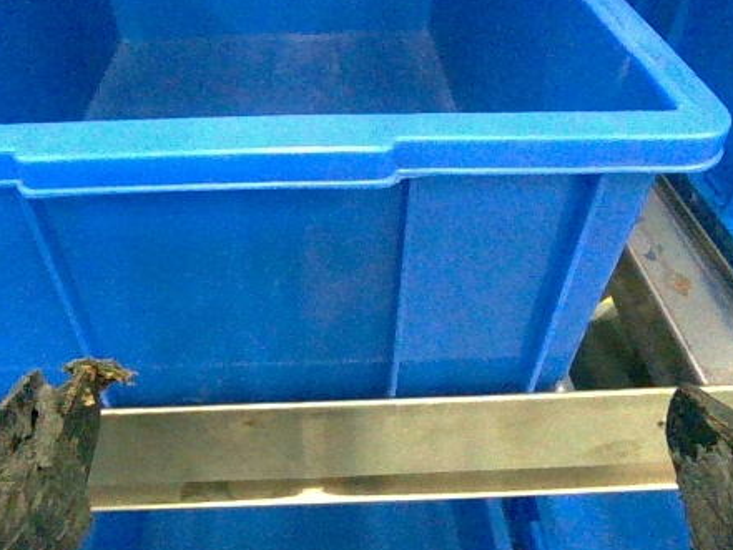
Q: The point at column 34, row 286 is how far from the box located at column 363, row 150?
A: Estimated: 14.5cm.
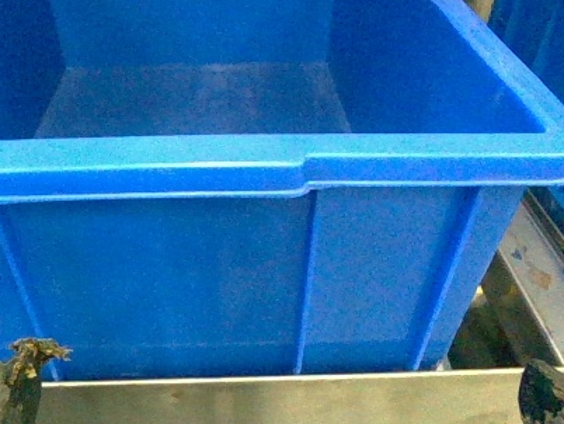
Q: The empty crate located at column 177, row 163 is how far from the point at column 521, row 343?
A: Estimated: 26.7cm.
